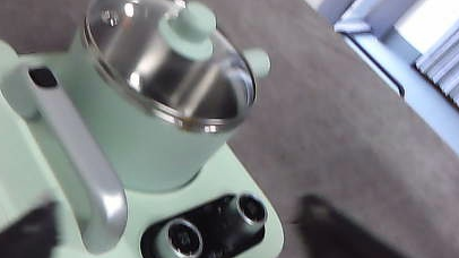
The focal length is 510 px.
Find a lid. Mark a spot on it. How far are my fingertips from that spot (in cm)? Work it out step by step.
Where the fingertips would meet: at (184, 213), depth ~ 12.3 cm
Lid: at (157, 46), depth ~ 38.2 cm
Ahead = object depth - fingertip depth = 38.2 - 12.3 = 25.9 cm
Right of the fingertips ~ -1.8 cm
Down from the fingertips ~ -6.2 cm
Straight-line distance = sqrt(ahead**2 + right**2 + down**2) = sqrt(25.9**2 + (-1.8)**2 + (-6.2)**2) = 26.7 cm
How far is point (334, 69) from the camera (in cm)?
89.9
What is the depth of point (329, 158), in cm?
69.5
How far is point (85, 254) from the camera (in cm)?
31.3
